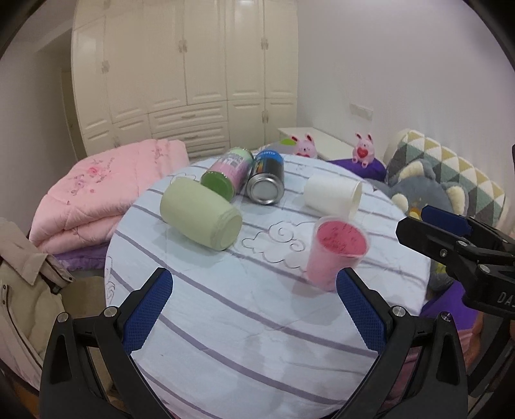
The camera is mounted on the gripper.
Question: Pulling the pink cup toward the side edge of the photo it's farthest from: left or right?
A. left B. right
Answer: A. left

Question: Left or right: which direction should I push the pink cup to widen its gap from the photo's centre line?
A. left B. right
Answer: B. right

